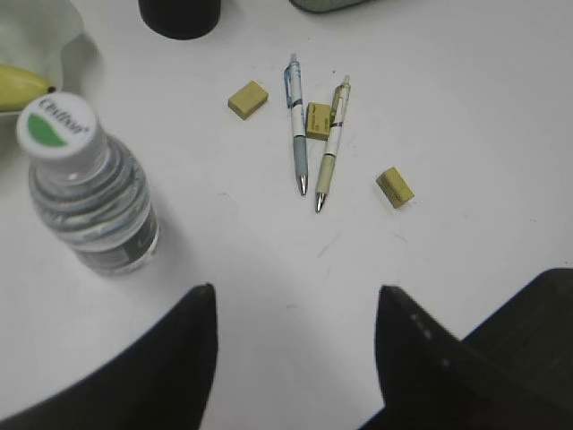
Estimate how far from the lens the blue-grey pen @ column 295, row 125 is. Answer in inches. About 15.7 inches.
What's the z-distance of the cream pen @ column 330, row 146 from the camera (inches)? About 15.7 inches.
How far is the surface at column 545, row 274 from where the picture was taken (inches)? About 15.7 inches.
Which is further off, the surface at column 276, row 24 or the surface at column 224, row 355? The surface at column 276, row 24.
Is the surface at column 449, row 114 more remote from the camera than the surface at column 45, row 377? Yes.
